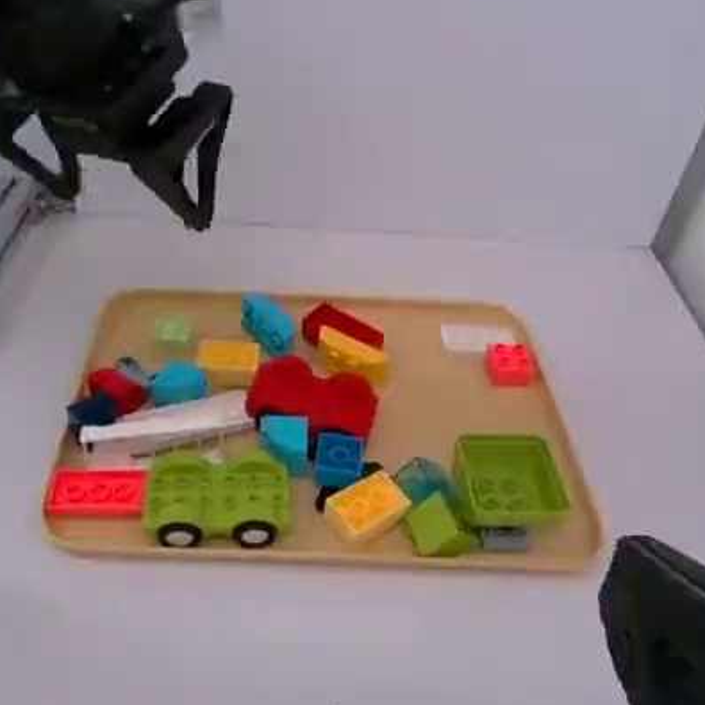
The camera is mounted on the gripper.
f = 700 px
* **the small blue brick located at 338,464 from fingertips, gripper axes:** 44 millimetres right, 227 millimetres down and 323 millimetres forward
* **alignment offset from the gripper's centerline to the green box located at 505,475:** 158 millimetres right and 230 millimetres down
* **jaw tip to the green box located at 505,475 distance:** 420 millimetres
